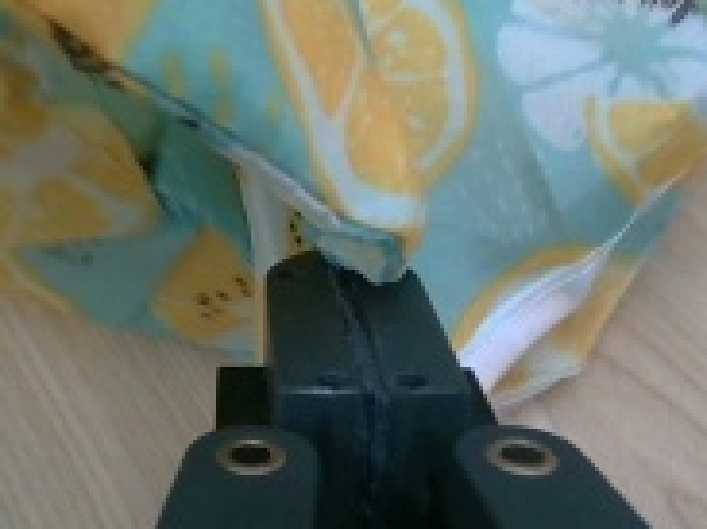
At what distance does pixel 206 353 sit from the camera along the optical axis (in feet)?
0.48

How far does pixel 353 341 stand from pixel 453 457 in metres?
0.02

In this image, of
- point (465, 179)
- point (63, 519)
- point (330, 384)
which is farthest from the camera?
point (465, 179)

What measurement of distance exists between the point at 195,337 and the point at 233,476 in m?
0.08

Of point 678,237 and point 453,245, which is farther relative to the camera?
point 678,237

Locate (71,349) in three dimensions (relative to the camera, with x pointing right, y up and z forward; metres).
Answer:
(-0.051, -0.015, 0.147)

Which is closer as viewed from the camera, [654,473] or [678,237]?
[654,473]

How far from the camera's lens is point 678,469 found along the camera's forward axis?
0.14 metres

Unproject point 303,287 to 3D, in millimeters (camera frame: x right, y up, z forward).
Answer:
(-7, -3, 105)

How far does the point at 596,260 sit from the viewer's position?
0.508 ft

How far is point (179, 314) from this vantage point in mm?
141

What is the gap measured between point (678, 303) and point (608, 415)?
2.8 cm

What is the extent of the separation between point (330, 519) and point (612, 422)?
0.262ft

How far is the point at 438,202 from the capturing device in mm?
153

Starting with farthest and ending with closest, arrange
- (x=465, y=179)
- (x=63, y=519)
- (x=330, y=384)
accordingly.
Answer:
(x=465, y=179), (x=63, y=519), (x=330, y=384)

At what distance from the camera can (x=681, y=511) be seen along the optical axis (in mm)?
141

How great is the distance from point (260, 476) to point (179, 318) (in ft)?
0.25

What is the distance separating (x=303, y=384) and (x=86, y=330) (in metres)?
0.08

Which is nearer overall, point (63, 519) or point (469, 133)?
point (63, 519)

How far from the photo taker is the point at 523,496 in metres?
0.07

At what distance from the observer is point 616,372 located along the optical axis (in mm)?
153

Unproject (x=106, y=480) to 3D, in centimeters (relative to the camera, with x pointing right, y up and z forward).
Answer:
(-4.1, -3.6, 13.6)

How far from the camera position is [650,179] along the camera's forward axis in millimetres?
164
